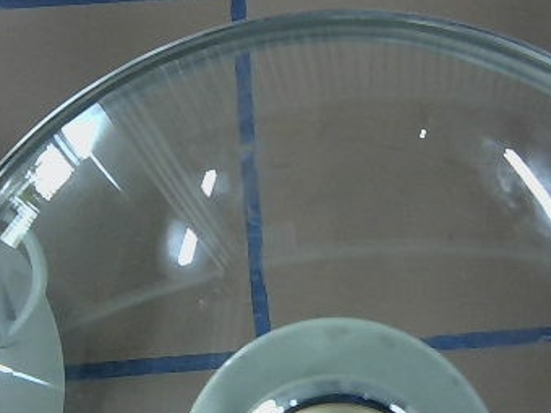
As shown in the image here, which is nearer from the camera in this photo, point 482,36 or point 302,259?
point 482,36

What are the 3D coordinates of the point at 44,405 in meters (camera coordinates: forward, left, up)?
(0.383, 0.118, -0.102)

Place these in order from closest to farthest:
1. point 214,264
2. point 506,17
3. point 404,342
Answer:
point 404,342
point 214,264
point 506,17

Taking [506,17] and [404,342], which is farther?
[506,17]

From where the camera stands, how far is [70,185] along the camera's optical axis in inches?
8.90

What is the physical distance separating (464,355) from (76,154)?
1.054ft

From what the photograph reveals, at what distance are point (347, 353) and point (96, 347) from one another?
33.2cm

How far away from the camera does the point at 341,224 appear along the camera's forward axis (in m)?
0.468

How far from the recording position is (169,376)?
46.4 centimetres

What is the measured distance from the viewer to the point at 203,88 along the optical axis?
0.230 meters

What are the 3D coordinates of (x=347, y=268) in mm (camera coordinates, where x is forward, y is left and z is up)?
(470, -45, -38)

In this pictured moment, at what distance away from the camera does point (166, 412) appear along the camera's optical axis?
0.459 metres

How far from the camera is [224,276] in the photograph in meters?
0.462

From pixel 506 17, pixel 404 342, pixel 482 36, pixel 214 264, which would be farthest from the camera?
pixel 506 17

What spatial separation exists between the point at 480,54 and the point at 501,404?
0.315 meters

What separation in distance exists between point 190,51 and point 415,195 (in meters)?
0.282

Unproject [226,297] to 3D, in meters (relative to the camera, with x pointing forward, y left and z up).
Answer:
(0.467, 0.031, -0.056)

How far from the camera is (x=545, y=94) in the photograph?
0.210m

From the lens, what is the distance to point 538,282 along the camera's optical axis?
1.549 feet

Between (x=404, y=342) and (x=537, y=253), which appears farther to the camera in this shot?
(x=537, y=253)

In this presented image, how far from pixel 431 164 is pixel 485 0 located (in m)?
0.115

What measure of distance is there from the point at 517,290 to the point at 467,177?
0.255ft

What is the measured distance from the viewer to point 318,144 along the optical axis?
0.422 metres
